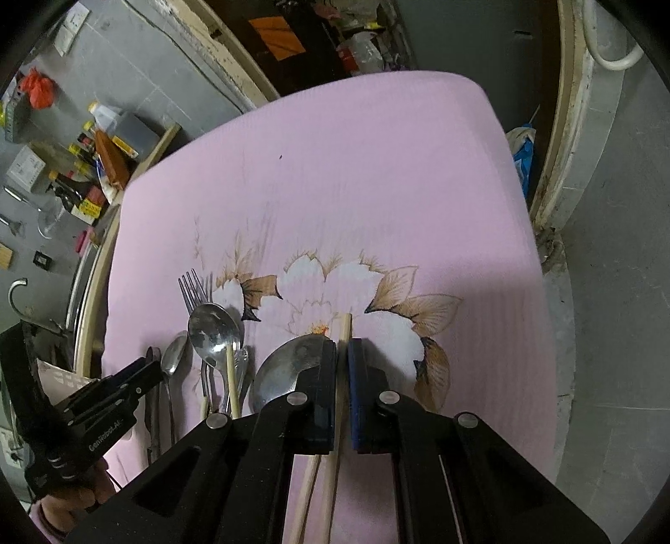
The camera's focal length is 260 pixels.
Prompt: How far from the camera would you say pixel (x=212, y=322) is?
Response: Relative to the camera, pixel (x=212, y=322) sits at a depth of 15 cm.

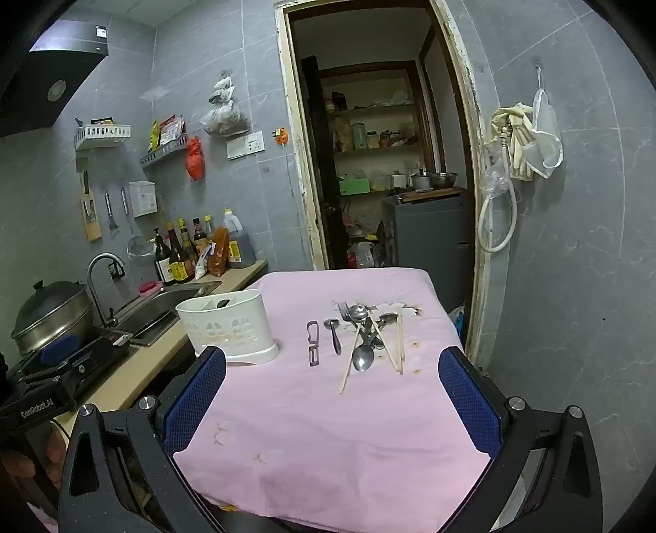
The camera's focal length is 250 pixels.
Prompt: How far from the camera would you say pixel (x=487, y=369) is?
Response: Relative to the camera, pixel (x=487, y=369) sits at a depth of 111 cm.

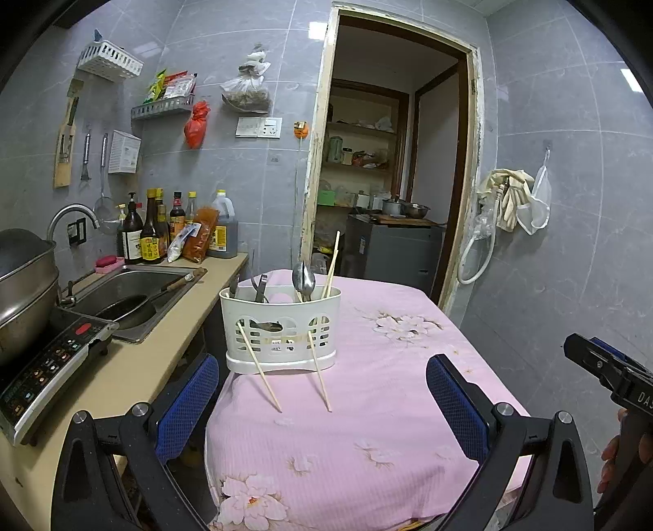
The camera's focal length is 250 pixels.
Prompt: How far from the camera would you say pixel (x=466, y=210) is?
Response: Relative to the camera, pixel (x=466, y=210) sits at a depth of 98 cm.

